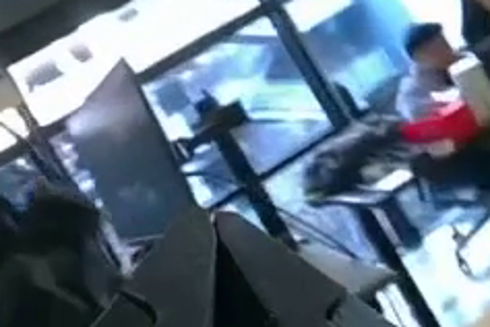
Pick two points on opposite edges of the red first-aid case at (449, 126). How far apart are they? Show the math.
Actual size: about 23.7 cm
Edges: (416, 142), (474, 114)
Size in the image = sqrt((474 - 416)^2 + (142 - 114)^2) = 64 px
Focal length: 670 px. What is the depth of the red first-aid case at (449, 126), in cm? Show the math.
Depth = focal length * actual size / size in the image = 670 * 23.7 / 64 = 248.1 cm
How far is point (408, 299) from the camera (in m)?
3.087
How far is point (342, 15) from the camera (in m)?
3.841
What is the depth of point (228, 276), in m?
0.086
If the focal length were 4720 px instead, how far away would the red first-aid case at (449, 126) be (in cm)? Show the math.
Depth = focal length * actual size / size in the image = 4720 * 23.7 / 64 = 1747.9 cm
